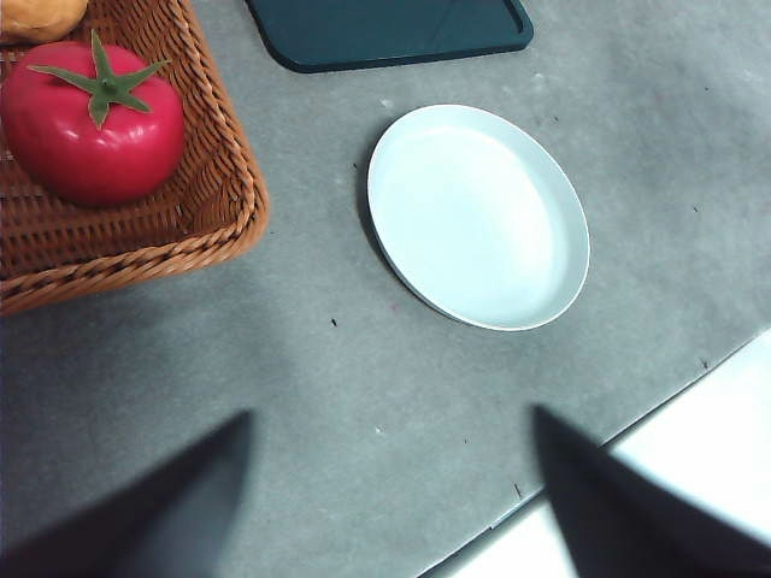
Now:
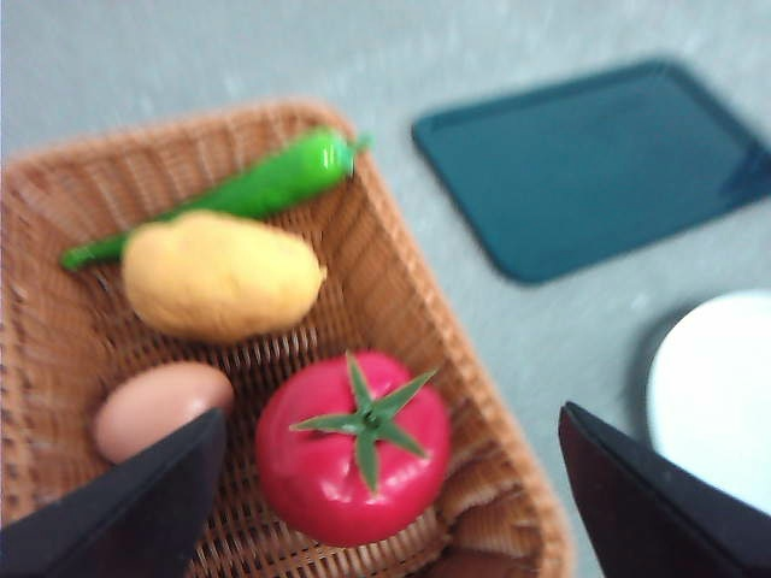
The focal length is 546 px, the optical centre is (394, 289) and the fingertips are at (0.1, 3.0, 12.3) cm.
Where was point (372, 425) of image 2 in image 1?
[108, 91]
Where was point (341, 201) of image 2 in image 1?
out of view
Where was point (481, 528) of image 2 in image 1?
[210, 212]
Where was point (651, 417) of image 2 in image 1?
[370, 180]
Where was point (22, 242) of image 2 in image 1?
out of view
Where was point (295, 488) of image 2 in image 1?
[32, 121]
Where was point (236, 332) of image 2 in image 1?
out of view
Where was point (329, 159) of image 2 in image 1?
out of view
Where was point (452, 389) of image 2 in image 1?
[195, 101]
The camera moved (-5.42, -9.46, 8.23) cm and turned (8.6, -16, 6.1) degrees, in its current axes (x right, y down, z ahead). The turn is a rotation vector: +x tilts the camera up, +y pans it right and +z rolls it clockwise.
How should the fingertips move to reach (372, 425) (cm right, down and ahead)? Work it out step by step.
Same point in image 1: (108, 91)
Lens distortion: small
With the camera's turn undone = (108, 91) rotated by (-8.6, 16, -6.1) degrees = (276, 214)
Shift in y = 214 − 425 = -211 px
Pixels from centre = 214 − 289 = -75 px
Depth = (focal length × move down − pixels from centre × move ahead) / shift = (546 × (-9.46) − (-75) × 8.23) / (-211) = (-5165.16 − (-617.25)) / (-211) = -4547.91 / (-211) = 21.6 cm
Right of the camera = (x − centre x) × depth / focal length = (372 − 394) × 21.6 / 546 = -0.9 cm
Down from the camera = (y − centre y) × depth / focal length = (425 − 289) × 21.6 / 546 = 5.4 cm
From the fingertips = (right, down, depth) − fingertips = (-0.9, 5.4, 21.6) − (0.1, 3.0, 12.3) = (-1.0, 2.4, 9.3) cm
Would the fingertips close on that exact spot? no
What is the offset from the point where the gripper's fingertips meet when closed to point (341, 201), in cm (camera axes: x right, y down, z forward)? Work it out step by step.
Same point in image 1: out of view, so can't triangulate
Depth by eye ≈ 31.5 cm
Right of the camera = (x − centre x) × depth / focal length = (341 − 394) × 31.5 / 546 = -3.1 cm
Down from the camera = (y − centre y) × depth / focal length = (201 − 289) × 31.5 / 546 = -5.1 cm
From the fingertips = (right, down, depth) − fingertips = (-3.1, -5.1, 31.5) − (0.1, 3.0, 12.3) = (-3.2, -8.1, 19.2) cm
Would the fingertips close on that exact spot? no
